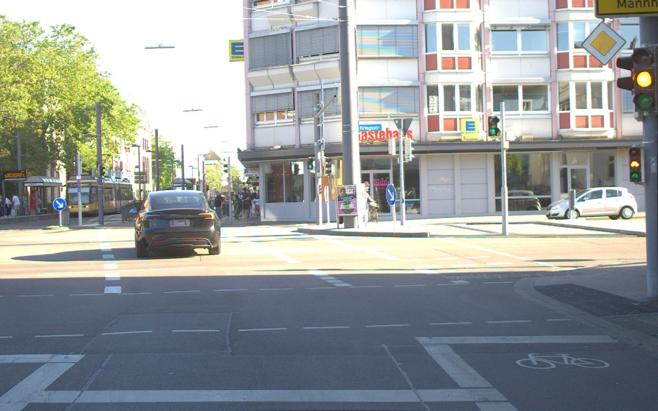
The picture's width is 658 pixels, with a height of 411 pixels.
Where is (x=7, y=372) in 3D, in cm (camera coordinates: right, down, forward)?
(-256, 136, 938)

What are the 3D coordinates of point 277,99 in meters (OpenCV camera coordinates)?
(-2.55, -5.26, 61.04)

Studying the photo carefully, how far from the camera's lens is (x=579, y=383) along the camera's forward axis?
889cm

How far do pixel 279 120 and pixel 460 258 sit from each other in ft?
141

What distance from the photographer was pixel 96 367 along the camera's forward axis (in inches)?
381

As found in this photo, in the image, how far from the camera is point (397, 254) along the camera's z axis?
24656mm

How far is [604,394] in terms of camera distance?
858 cm

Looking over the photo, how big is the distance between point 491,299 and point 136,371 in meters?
7.19

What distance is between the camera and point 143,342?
11220 mm

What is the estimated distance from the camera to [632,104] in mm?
59574

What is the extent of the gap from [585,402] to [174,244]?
671 inches

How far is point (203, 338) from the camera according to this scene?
38.2 feet

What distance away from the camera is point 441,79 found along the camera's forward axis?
58.2m

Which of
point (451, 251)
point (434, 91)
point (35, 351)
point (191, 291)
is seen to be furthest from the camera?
point (434, 91)

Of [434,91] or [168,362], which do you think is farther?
[434,91]

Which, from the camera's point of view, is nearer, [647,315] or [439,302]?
[647,315]

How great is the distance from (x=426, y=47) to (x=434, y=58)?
2.20ft

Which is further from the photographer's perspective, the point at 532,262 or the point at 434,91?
the point at 434,91

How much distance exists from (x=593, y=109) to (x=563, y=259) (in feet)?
123

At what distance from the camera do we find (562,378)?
915 centimetres

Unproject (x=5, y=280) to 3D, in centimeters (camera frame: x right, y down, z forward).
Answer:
(-538, 132, 1966)

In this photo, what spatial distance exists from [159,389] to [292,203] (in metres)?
53.0

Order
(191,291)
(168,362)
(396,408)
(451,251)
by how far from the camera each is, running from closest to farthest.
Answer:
(396,408)
(168,362)
(191,291)
(451,251)
